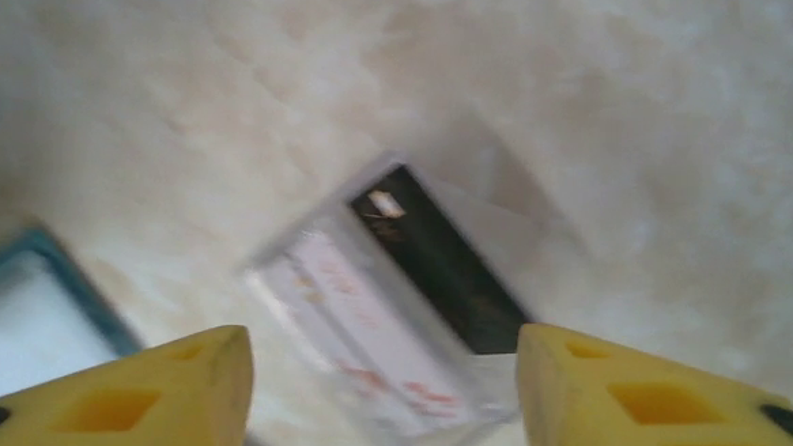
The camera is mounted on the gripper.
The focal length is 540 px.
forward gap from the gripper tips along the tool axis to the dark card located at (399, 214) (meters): 0.102
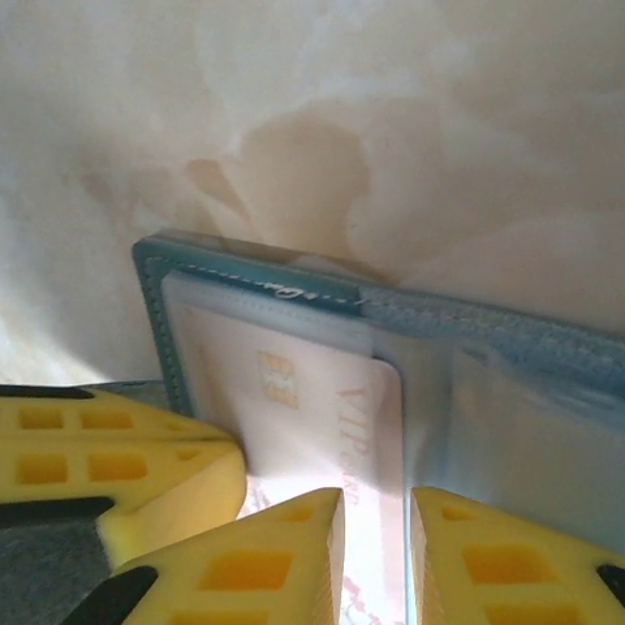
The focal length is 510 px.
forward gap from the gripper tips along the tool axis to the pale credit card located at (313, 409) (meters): 0.013
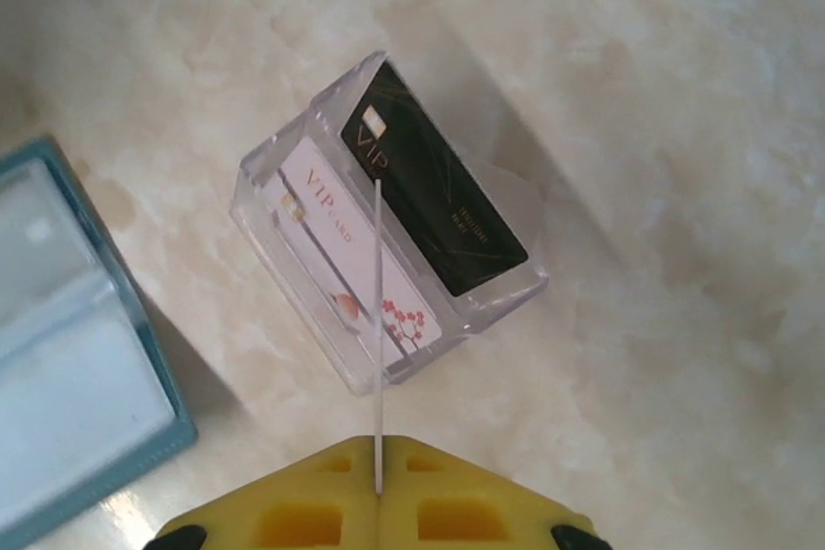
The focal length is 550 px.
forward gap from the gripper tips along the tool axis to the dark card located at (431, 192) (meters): 0.128
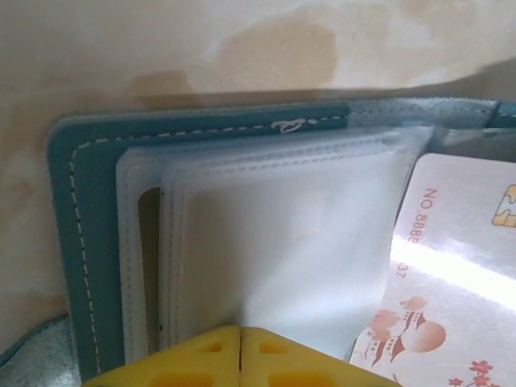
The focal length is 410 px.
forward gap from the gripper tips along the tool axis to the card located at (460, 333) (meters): 0.019
